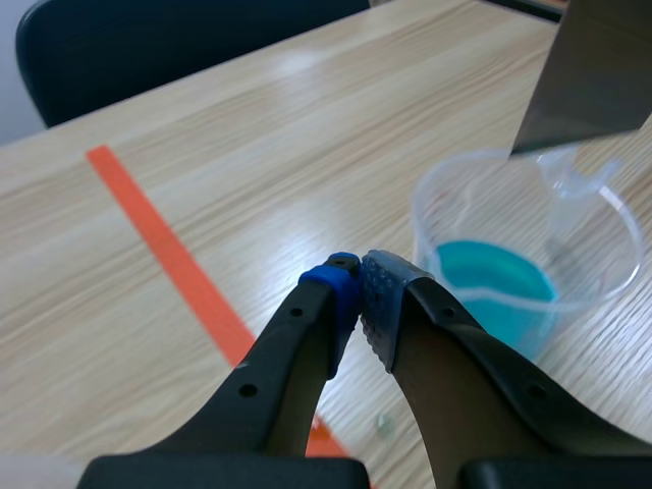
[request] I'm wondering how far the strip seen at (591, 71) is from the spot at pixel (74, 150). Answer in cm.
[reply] 39.7 centimetres
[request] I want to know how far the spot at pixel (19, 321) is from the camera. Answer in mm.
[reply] 247 millimetres
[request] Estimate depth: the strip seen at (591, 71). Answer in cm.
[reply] 10.4 centimetres
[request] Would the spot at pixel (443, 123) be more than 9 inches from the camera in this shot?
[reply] Yes
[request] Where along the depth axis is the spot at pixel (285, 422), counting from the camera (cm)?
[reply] 6.8 centimetres
